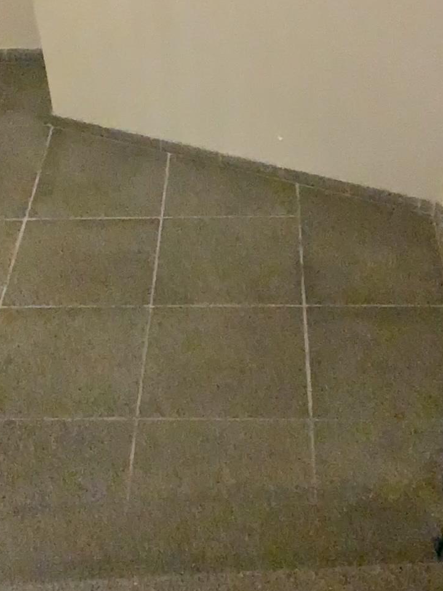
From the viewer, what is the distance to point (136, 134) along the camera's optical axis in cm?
450

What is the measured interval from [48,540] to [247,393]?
2.92 feet

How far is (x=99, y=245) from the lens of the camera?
397 cm

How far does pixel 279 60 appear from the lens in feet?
12.8

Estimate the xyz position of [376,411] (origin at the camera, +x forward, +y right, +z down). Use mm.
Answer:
(3292, 512, 382)

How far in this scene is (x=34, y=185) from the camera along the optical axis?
4285 millimetres

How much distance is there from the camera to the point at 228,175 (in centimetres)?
429

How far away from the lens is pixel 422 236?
3.93m

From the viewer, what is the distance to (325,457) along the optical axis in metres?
3.16

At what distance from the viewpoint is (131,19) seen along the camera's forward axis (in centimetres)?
408

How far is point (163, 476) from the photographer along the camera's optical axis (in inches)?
122

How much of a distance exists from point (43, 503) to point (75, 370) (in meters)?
0.62

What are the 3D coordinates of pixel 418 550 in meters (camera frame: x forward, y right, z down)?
(2.70, 0.53, 0.68)

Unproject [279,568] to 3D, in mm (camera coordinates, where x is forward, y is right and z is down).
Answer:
(2588, 149, 701)
